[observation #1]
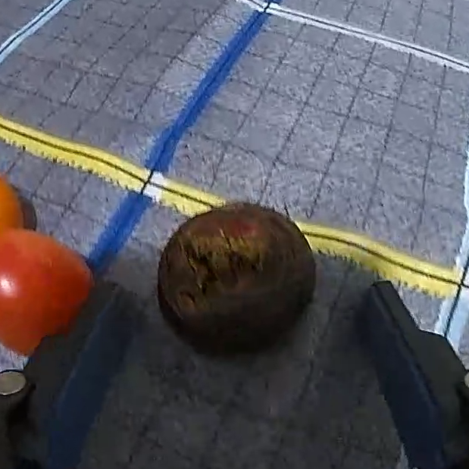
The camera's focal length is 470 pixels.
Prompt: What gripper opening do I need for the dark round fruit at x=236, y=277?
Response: approx. 1.5 inches

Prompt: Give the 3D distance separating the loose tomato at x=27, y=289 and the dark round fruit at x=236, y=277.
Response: approx. 1.9 inches

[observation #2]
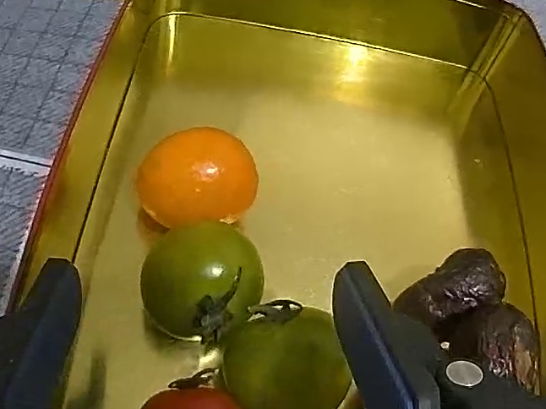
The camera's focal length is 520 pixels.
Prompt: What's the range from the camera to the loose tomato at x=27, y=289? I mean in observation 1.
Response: approx. 3.8 inches

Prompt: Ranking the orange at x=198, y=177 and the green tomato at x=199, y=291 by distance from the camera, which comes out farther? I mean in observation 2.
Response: the orange

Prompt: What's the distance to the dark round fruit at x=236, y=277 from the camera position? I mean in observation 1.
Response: approx. 4.1 inches

